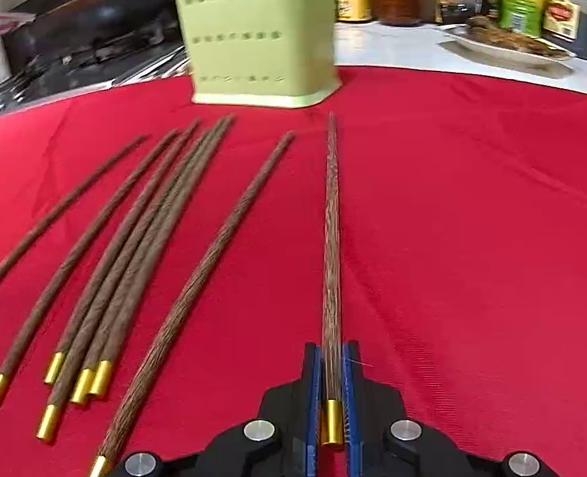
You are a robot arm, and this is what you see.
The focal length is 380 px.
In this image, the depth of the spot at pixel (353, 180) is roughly 0.226 m.
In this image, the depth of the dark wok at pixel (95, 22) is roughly 0.544 m.
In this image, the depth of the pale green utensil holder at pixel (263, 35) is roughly 0.293 m.
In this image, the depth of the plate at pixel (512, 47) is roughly 0.436 m.
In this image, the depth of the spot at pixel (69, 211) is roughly 0.241 m.
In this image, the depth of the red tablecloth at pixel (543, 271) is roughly 0.154 m.
